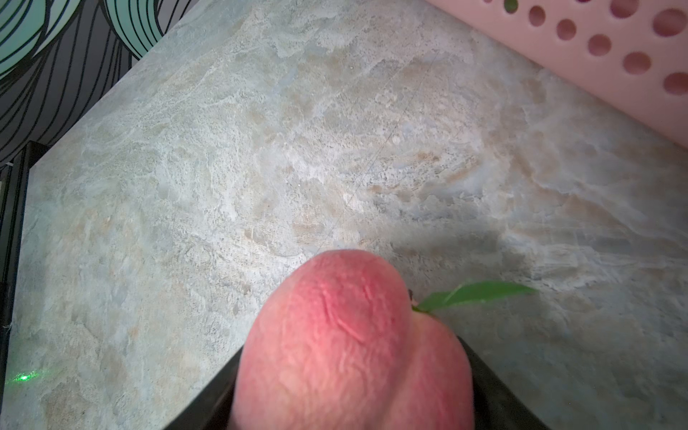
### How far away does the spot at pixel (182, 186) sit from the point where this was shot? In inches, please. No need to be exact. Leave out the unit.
8

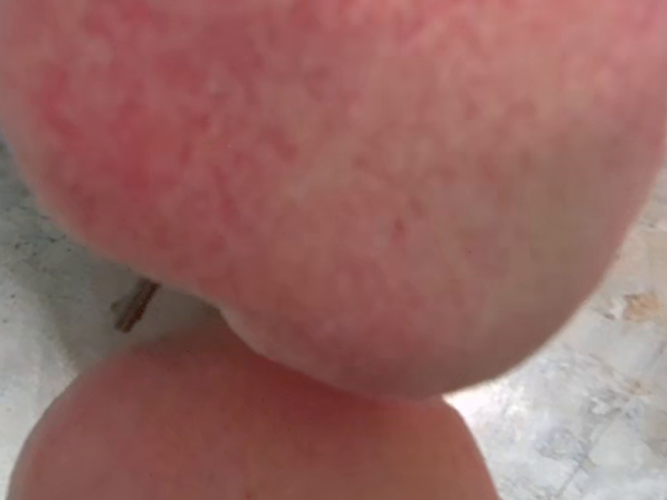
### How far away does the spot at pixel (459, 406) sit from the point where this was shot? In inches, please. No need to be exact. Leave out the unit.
6

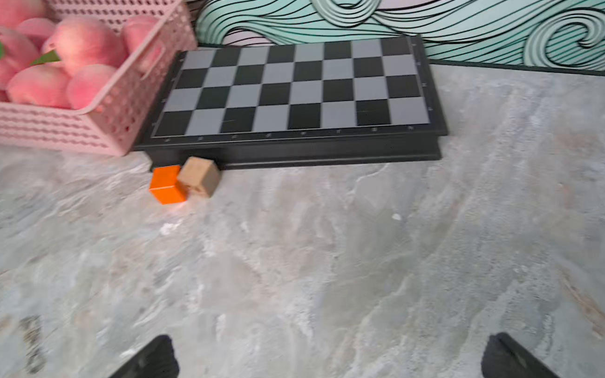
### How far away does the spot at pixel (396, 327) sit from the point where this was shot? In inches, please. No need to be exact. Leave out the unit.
11

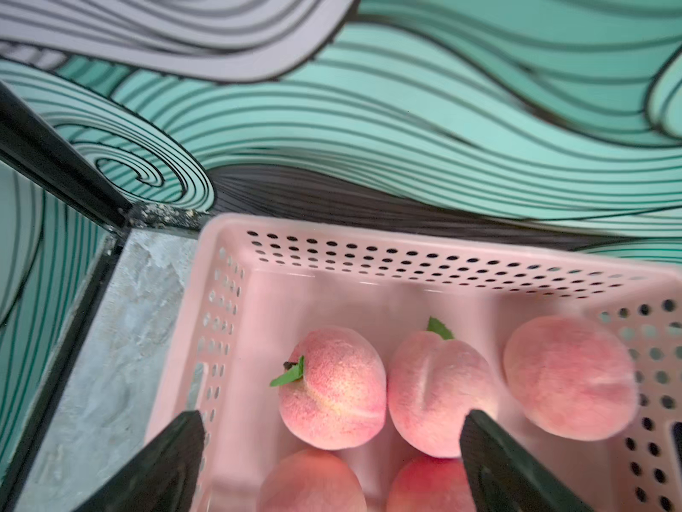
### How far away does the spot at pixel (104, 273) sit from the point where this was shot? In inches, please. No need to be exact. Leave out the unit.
12

